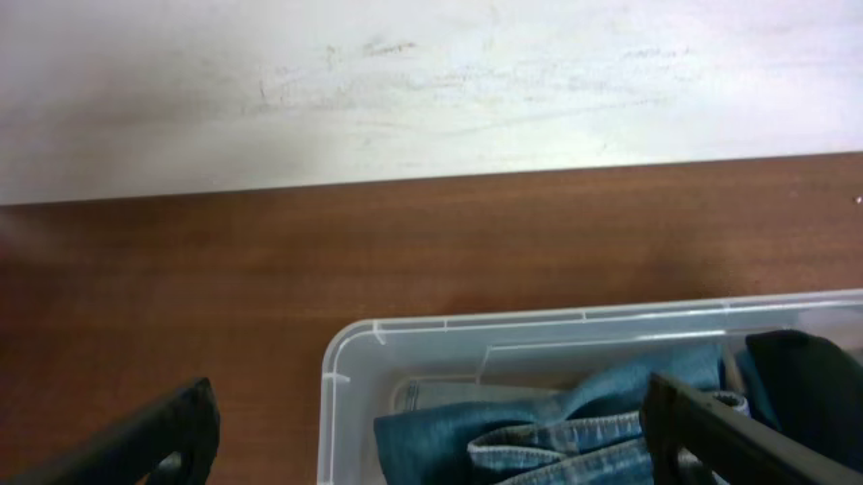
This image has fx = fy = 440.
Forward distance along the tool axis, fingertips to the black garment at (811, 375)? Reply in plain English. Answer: Roughly 113 mm.
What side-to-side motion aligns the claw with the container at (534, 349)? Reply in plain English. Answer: 67 mm right, roughly.
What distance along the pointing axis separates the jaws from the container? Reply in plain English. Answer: 152 mm.
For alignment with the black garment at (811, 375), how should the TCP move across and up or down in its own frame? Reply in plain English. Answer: It's 211 mm right and 99 mm down in the gripper's frame.
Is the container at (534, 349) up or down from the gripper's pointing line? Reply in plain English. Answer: In the gripper's frame, pointing straight at the container at (534, 349) requires the gripper to move down.
